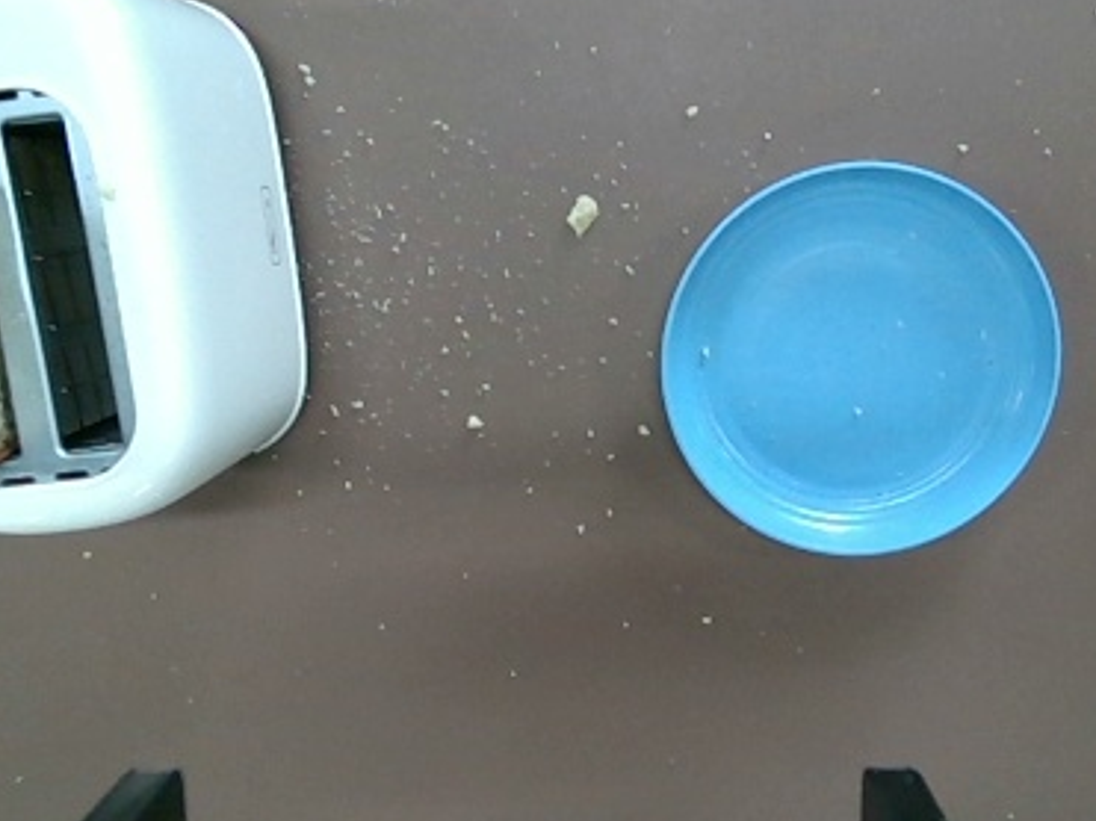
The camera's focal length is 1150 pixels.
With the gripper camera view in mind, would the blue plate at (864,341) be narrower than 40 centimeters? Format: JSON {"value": true}
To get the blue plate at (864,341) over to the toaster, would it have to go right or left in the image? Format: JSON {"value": "left"}
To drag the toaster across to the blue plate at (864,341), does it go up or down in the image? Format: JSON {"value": "down"}
